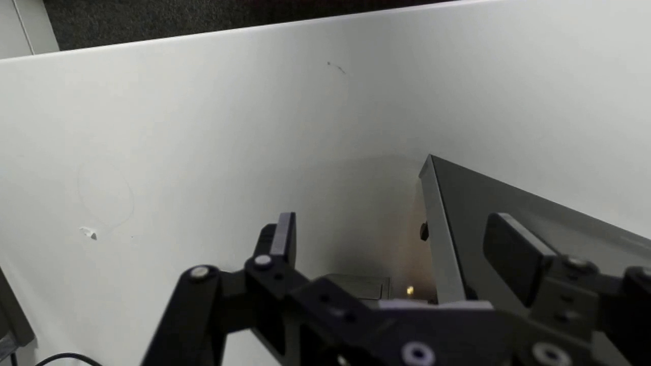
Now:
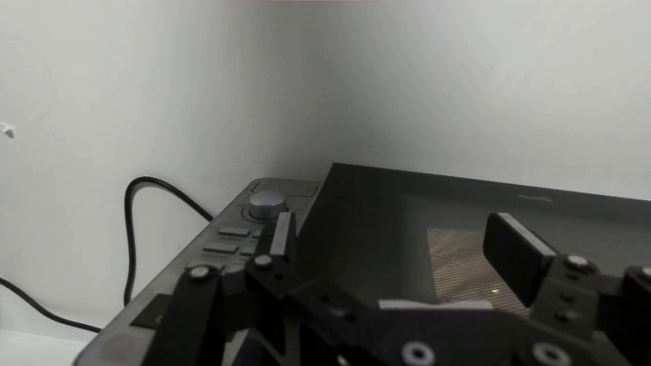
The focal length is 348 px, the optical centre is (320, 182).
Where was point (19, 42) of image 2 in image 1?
[104, 164]
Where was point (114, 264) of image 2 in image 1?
hidden
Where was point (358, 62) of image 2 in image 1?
[414, 175]
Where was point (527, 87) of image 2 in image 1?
[575, 193]
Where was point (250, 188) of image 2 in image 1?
hidden
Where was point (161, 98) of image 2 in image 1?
[232, 206]
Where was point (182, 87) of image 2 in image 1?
[251, 197]
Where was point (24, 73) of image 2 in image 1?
[108, 189]
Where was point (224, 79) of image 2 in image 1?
[289, 191]
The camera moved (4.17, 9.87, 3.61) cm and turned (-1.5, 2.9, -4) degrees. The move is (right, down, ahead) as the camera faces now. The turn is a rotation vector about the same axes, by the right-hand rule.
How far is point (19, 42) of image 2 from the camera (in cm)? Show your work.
In image 1: (104, 164)
Lens distortion: small
With the camera's turn undone = (104, 164) rotated by (1.5, -2.9, 4) degrees = (80, 138)
Shift in y = 138 − 42 = 96 px
Pixels from centre = 138 − 182 = -44 px
Depth = (focal length × move down − pixels from centre × move ahead) ÷ shift = (348 × 9.87 − (-44) × 3.61) ÷ 96 = (3434.76 − (-158.84)) ÷ 96 = 3593.6 ÷ 96 = 37.4 cm
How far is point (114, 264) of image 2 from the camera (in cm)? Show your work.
In image 1: hidden, so can't triangulate
Depth by eye ≈ 47.5 cm
